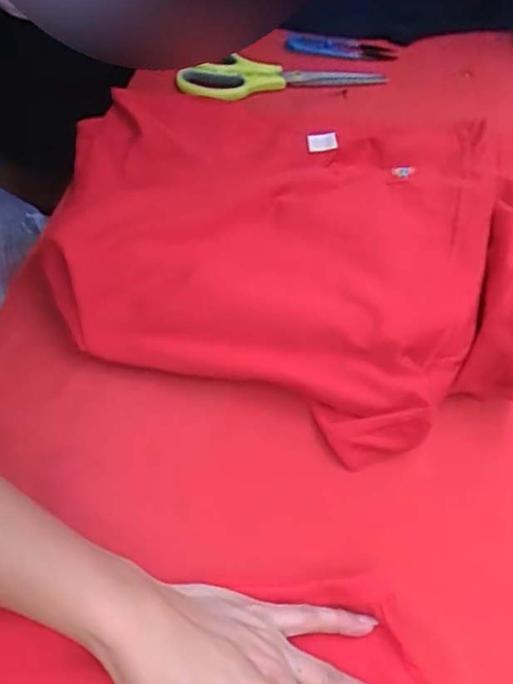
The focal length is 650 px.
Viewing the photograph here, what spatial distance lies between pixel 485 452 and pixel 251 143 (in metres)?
0.281

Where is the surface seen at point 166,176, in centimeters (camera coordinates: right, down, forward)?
(-6.6, -11.9, 47.4)

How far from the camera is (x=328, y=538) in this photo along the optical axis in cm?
38.2

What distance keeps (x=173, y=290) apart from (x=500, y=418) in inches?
9.15

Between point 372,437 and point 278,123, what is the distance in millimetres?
272

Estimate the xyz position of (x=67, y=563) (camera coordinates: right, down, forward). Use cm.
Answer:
(-9.2, 10.7, 30.3)

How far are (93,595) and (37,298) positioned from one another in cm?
22.1

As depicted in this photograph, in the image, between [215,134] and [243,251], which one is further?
[215,134]

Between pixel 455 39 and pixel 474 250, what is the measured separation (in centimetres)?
31.4

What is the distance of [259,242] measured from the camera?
459 millimetres

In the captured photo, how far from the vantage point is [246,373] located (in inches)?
16.81

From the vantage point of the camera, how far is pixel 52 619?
0.300 meters

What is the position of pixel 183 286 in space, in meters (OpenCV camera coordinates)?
(-0.050, -0.037, 0.438)

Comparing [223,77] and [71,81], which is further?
[71,81]

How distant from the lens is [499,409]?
0.446m

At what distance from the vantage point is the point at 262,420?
416 mm

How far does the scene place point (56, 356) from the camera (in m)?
0.431

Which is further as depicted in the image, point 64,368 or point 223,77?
point 223,77

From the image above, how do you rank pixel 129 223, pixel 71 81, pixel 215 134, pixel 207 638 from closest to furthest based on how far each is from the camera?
pixel 207 638 → pixel 129 223 → pixel 215 134 → pixel 71 81

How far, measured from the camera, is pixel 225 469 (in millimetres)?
405

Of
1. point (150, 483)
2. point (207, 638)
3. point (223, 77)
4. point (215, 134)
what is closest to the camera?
point (207, 638)

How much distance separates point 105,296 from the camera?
432 millimetres

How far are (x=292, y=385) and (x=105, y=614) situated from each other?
187 mm
